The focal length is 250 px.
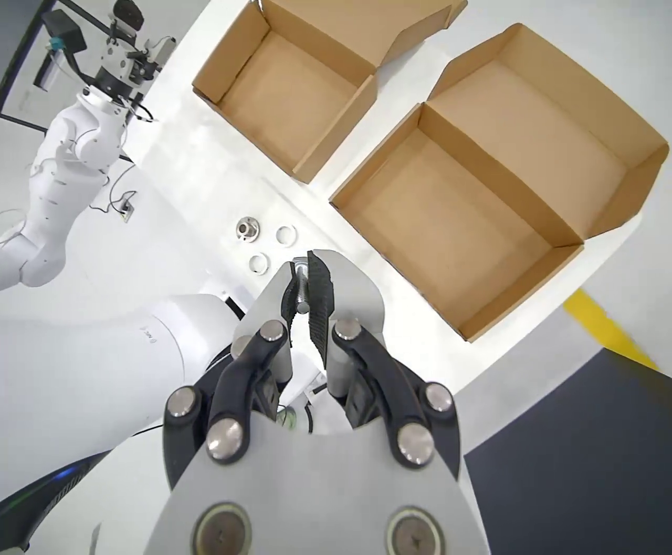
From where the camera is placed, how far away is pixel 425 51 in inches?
17.20

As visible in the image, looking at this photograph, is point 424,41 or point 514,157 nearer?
point 514,157

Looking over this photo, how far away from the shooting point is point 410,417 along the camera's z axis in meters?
0.06

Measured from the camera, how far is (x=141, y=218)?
144.9 centimetres

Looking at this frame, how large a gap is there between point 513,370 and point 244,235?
1197 millimetres

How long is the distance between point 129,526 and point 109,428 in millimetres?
2425

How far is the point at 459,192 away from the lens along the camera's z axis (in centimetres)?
42.7

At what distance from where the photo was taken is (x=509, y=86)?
0.41 metres

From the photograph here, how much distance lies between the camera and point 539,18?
42.1cm

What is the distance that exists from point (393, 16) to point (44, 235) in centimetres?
82.4

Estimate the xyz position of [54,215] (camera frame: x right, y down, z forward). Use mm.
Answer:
(-544, -110, 481)

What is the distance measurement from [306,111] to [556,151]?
0.45 m

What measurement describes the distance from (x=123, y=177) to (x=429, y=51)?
1.75 metres

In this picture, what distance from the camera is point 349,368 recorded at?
0.275 ft

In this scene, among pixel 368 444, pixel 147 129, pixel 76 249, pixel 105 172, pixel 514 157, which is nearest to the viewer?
pixel 368 444

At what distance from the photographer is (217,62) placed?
0.49 m

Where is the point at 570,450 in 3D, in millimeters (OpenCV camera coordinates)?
(785, 577, 721)

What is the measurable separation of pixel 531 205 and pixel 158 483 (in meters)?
2.41

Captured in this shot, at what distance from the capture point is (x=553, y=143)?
37.7cm

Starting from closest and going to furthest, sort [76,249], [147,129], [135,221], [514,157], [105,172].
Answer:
[514,157]
[105,172]
[147,129]
[135,221]
[76,249]

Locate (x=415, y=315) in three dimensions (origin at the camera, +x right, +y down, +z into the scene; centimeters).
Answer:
(16.4, 8.4, 46.0)

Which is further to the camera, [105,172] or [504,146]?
[105,172]

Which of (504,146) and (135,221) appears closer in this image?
(504,146)
